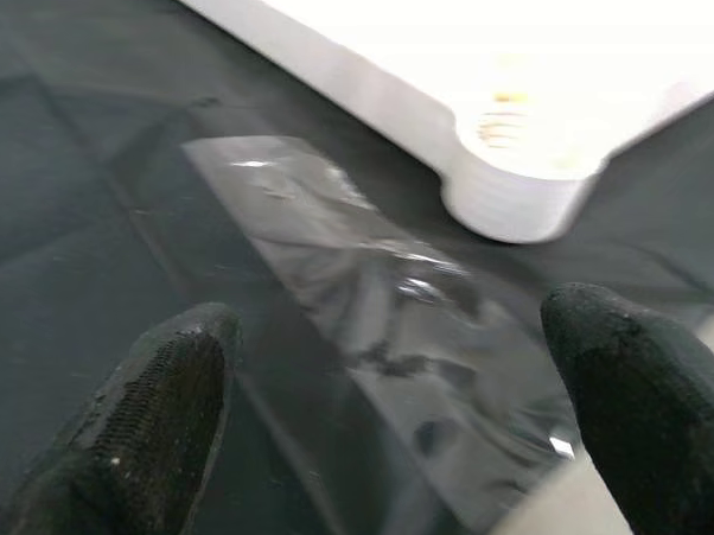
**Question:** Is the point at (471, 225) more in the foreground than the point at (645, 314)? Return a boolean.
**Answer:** false

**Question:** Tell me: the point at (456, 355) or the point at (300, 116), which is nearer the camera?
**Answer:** Closer: the point at (456, 355)

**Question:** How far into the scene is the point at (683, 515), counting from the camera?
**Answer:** It's roughly 6.2 centimetres from the lens.

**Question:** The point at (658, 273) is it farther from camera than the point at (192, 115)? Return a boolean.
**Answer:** false

